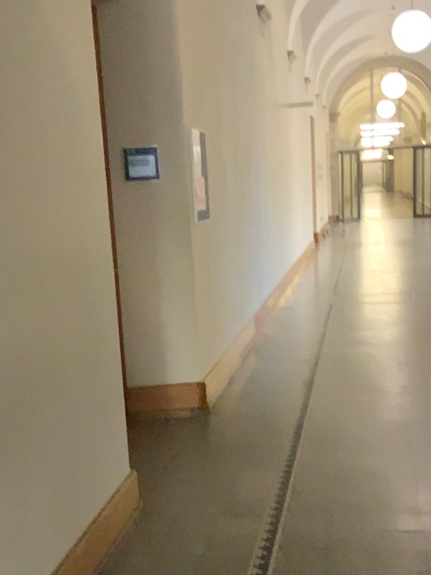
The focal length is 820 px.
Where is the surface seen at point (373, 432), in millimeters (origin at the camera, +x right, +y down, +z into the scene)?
(920, 836, 4694)

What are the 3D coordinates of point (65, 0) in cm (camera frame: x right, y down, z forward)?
(-56, -107, 314)

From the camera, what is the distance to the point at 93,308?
3.28 meters

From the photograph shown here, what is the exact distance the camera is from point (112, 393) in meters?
3.64

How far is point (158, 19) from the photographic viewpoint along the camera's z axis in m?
4.96

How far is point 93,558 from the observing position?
3.12m

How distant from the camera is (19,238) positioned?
104 inches

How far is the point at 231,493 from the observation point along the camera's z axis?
393cm

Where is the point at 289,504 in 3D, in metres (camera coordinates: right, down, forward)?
(0.34, 1.01, 3.74)

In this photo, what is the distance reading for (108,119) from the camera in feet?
16.6

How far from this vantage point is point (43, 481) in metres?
2.76

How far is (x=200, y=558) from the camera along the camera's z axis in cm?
325
